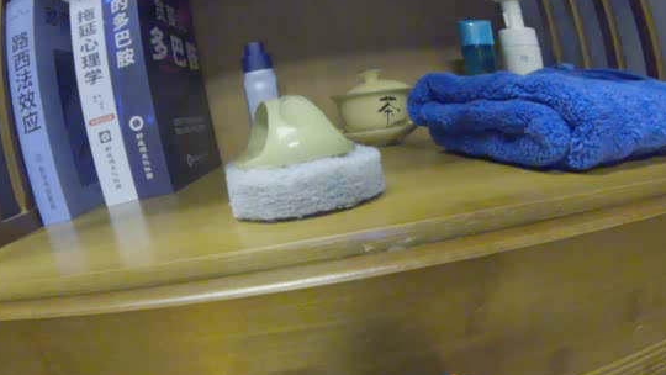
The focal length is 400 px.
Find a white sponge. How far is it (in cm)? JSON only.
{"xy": [312, 188], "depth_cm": 17.2}
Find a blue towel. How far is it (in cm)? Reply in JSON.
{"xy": [565, 116], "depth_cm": 16.2}
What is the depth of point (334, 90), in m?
0.446
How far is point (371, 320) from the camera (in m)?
0.140
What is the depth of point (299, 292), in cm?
13.5
